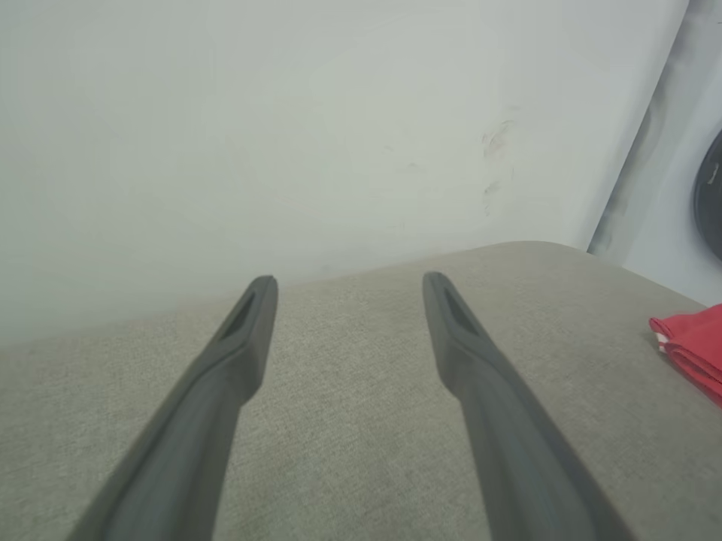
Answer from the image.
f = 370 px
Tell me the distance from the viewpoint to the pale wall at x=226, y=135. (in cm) 41.7cm
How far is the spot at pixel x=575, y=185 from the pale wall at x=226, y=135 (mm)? 808mm
